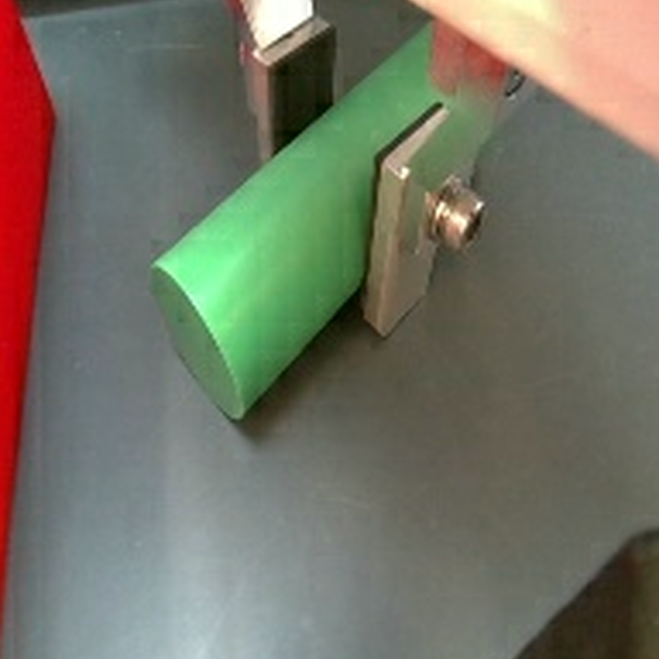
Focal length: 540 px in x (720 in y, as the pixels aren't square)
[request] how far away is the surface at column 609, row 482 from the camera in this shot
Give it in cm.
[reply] It's about 12.3 centimetres away.
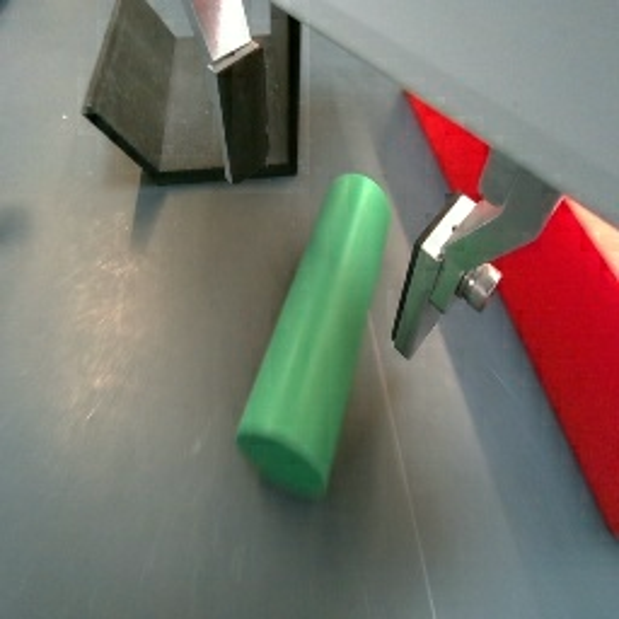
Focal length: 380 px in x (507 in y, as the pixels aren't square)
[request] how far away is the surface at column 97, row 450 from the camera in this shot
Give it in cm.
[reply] It's about 13.9 centimetres away.
